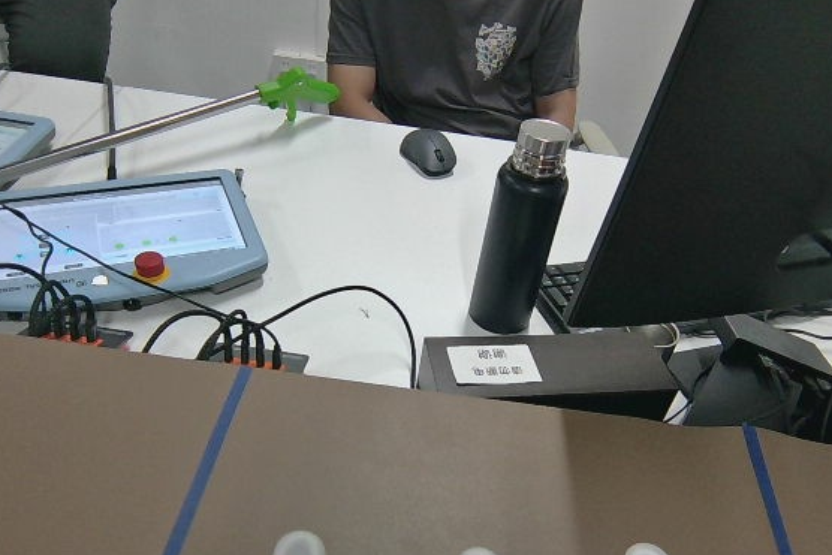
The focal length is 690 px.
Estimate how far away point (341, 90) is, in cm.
127.2
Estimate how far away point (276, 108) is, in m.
1.117
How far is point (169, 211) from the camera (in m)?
0.814
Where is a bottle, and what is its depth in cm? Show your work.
Position in the image: (531, 180)
Edge pixels: (489, 217), (552, 235)
Size in pixels = √((552 - 489)² + (235 - 217)²) = 66 px
True size ≈ 6.5 cm
Depth = focal length · true size / size in pixels = 690 · 6.5 / 66 = 68.0 cm
